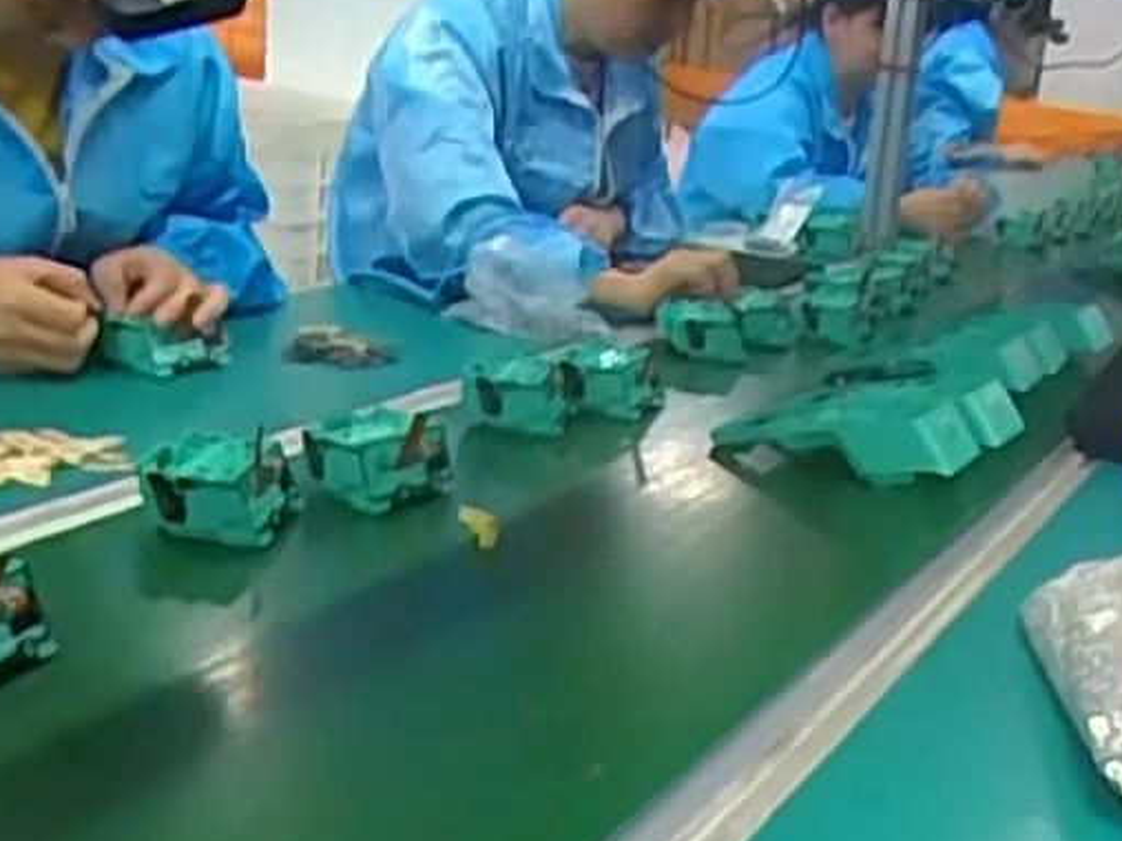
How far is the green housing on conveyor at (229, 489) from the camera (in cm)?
85.7
